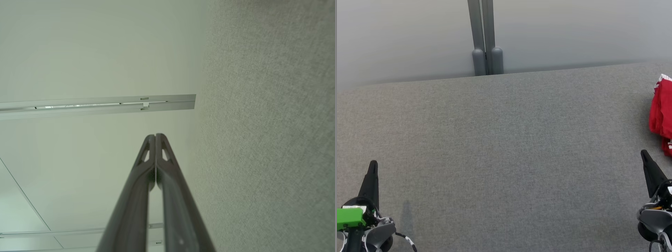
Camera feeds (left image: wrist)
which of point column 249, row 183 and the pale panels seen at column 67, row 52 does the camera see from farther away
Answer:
The pale panels seen at column 67, row 52
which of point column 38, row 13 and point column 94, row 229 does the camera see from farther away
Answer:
Point column 94, row 229
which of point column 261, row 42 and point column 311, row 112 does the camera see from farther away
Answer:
Point column 261, row 42
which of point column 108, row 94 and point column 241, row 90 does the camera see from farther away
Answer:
Point column 108, row 94
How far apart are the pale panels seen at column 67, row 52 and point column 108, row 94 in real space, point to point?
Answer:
Approximately 8.4 inches
